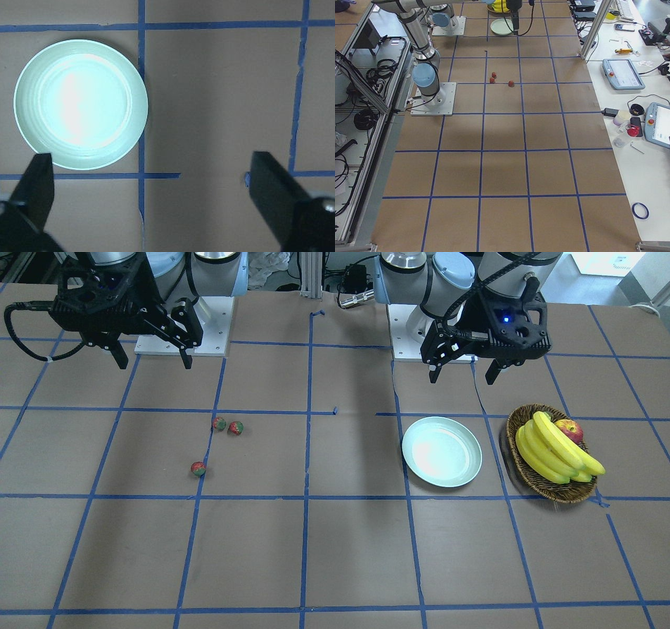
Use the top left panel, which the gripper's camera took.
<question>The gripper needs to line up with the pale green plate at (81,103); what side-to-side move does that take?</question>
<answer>Maybe 8.8 centimetres to the left.</answer>
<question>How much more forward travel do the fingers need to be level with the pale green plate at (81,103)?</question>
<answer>About 32.9 centimetres, forward only.</answer>
